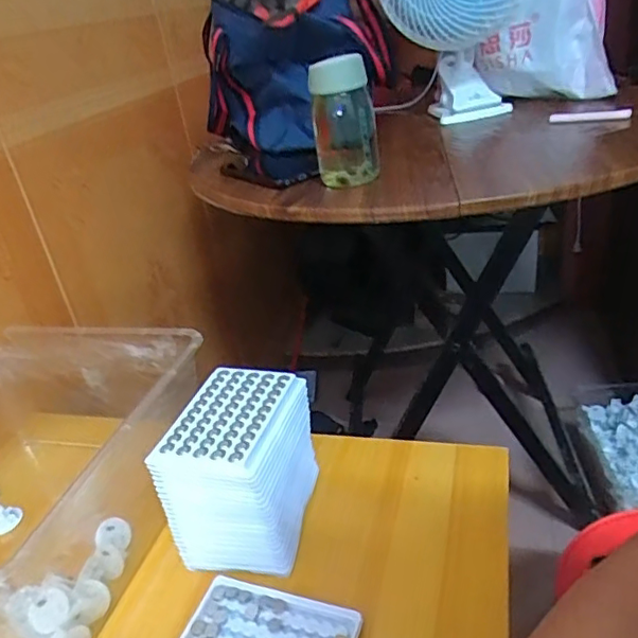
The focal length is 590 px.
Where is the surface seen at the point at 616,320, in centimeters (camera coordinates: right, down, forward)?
(81.2, 0.4, 160.5)

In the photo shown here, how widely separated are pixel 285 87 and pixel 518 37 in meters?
0.352

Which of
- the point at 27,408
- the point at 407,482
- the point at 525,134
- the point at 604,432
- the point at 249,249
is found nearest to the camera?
the point at 407,482

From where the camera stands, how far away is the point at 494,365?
1.559 m

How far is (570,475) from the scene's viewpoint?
3.344 ft

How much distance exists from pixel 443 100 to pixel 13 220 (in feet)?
2.039

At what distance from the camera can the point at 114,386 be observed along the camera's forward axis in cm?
64.7

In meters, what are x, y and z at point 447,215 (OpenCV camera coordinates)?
(0.132, -0.106, 0.604)

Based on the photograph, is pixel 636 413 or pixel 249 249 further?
pixel 249 249

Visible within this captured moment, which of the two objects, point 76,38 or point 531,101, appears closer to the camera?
point 76,38

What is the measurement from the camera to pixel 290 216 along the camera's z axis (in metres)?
0.651

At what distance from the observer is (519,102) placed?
0.894 meters

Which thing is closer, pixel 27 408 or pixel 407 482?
pixel 407 482

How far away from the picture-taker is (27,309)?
2.416 feet

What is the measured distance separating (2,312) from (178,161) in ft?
1.459

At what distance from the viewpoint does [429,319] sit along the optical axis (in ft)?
5.316

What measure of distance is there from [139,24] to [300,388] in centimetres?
67.4

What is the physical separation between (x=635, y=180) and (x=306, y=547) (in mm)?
505

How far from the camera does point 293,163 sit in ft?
2.657

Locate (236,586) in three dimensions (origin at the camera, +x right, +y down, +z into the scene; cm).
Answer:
(-6.8, 22.0, 48.3)

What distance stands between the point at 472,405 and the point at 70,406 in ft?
3.063

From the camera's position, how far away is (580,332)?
1.657m

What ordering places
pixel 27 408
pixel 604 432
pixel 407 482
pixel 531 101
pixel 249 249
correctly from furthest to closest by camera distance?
pixel 249 249, pixel 604 432, pixel 531 101, pixel 27 408, pixel 407 482
